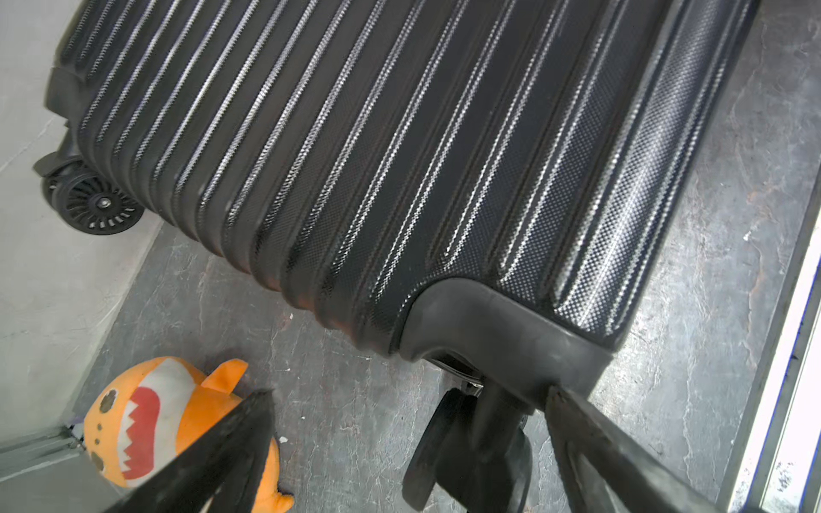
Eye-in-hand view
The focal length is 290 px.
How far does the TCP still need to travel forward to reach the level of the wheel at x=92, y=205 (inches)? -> 6.2 inches
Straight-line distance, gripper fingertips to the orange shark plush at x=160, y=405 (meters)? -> 0.336 meters
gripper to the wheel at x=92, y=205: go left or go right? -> Left
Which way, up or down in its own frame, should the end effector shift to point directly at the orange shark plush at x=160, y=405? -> Down
